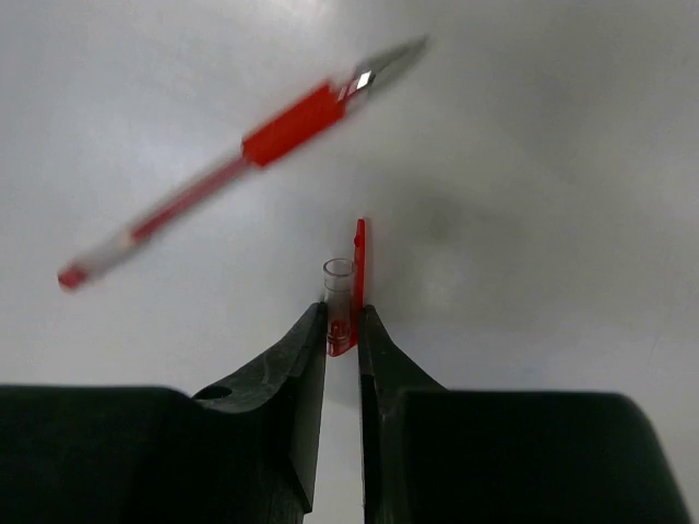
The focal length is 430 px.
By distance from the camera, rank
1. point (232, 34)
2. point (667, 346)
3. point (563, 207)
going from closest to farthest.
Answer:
point (232, 34), point (563, 207), point (667, 346)

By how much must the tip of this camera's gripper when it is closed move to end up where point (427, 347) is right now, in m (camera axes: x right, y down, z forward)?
(0.031, 0.013, 0.007)

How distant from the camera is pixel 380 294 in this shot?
0.145m

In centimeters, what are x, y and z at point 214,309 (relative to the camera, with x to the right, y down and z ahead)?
(-5.1, 1.8, 15.1)

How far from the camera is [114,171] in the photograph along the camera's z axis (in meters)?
0.127

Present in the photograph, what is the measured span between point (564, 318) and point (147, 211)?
14.2 centimetres

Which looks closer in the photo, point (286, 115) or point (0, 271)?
point (286, 115)

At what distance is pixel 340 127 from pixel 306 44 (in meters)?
0.022

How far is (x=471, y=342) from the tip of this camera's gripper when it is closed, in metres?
0.048

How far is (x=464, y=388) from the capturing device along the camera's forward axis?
0.166m

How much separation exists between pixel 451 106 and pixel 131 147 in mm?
91

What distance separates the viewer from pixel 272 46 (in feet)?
0.356

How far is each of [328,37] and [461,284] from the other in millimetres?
84

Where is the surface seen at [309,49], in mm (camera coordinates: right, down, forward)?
(-13, -53, 108)

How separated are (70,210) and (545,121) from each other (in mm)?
144

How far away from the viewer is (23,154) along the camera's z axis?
125mm

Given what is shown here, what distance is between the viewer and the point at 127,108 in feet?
0.385

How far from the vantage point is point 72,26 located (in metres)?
0.108

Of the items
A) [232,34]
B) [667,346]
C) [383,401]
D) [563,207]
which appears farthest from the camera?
[667,346]

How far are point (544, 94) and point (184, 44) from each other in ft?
0.310

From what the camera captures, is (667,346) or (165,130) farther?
(667,346)

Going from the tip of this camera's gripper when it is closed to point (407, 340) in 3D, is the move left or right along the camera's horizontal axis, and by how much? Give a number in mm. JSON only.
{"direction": "right", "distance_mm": 23}

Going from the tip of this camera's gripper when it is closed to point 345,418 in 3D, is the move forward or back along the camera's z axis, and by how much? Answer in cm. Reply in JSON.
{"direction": "forward", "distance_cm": 2.8}

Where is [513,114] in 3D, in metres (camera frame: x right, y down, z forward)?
(0.042, -0.039, 0.115)

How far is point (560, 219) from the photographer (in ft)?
0.424

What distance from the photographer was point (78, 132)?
0.397 ft
